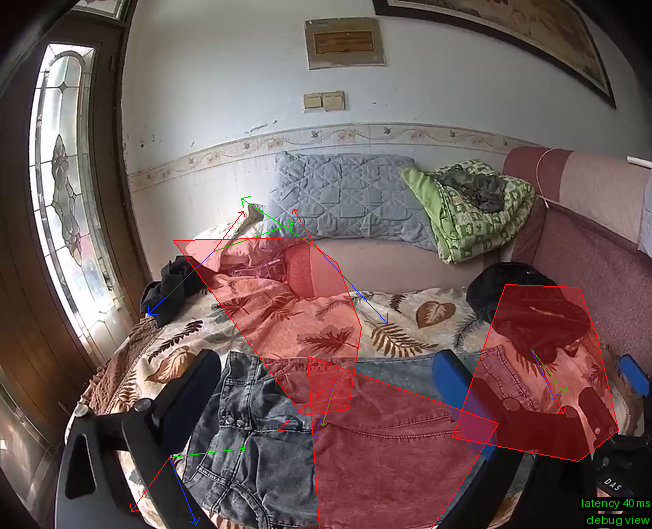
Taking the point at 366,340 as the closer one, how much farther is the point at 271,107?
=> 25.8 centimetres.
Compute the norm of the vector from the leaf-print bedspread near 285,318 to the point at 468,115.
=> 114.7 centimetres.
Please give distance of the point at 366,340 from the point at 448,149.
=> 88.8 centimetres.
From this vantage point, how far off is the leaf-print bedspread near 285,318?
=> 73.4 centimetres.
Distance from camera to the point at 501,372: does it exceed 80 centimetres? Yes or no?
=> No.
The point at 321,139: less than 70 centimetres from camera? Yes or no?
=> No.
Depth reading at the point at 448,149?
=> 88.6 centimetres.
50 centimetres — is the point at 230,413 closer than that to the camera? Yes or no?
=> Yes.
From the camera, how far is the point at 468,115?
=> 80.4 centimetres.
